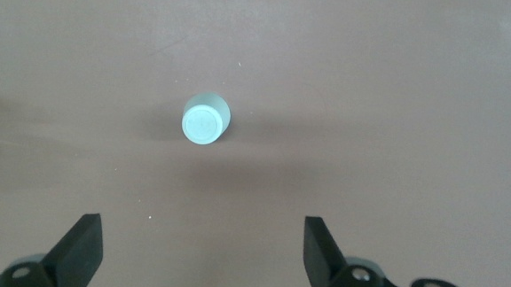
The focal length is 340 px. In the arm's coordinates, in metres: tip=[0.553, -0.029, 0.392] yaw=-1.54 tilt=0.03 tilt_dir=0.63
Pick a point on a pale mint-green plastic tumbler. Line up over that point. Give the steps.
Pale mint-green plastic tumbler: at (205, 120)
Going straight down, the gripper lands at: (224, 120)
Gap right in the image ≈ -0.025 m
Gap up in the image ≈ 0.005 m
Image right, in the arm's axes = (cos(yaw), sin(yaw)) = (cos(-1.54), sin(-1.54)) = (0.031, -1.000)
Image up, in the arm's axes = (-sin(yaw), cos(yaw)) = (1.000, 0.031)
Move = gap right × image right + gap up × image up = -0.025 × (0.031, -1.000) + 0.005 × (1.000, 0.031) = (0.004, 0.025) m
Target = tip + move = (0.553, -0.029) + (0.004, 0.025) = (0.557, -0.004) m
Length of the move = √(0.004² + 0.025²) = 0.025 m
Already lined up (within 0.02 m)? 0.025 ≥ 0.02, so no
